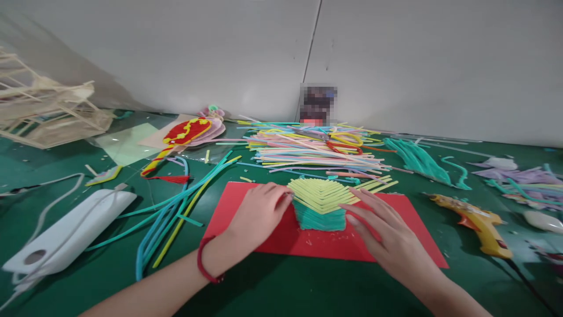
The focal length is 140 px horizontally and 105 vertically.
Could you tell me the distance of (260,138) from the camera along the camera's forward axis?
370mm

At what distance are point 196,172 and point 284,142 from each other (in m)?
0.241

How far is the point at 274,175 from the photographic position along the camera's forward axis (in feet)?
1.085

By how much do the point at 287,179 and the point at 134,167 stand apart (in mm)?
377

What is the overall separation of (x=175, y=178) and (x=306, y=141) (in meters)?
0.343

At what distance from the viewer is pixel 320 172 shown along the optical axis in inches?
13.30

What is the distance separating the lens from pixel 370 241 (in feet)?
0.580

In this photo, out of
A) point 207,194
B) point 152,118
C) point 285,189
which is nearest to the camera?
point 285,189

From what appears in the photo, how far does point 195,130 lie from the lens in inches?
15.19

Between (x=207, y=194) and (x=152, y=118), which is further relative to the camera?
(x=152, y=118)

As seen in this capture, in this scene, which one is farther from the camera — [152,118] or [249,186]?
[152,118]

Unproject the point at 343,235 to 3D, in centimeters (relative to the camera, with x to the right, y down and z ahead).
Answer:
(11.3, 18.0, 23.7)

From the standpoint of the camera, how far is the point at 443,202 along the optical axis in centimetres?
28.5

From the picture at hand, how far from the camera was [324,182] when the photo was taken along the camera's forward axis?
1.005 feet

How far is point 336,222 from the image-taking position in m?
0.250

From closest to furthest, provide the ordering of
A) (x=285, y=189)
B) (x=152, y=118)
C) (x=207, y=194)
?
(x=285, y=189)
(x=207, y=194)
(x=152, y=118)

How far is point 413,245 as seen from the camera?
0.161 m

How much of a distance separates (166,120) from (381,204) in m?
0.671

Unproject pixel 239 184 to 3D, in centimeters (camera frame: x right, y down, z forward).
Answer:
(-8.7, 7.9, 30.3)

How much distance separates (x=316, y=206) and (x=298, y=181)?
0.243ft

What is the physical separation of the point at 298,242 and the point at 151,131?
0.576 metres

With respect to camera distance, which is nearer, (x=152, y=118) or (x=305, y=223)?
(x=305, y=223)

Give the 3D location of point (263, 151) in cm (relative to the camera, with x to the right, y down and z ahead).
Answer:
(-4.0, -2.3, 35.8)
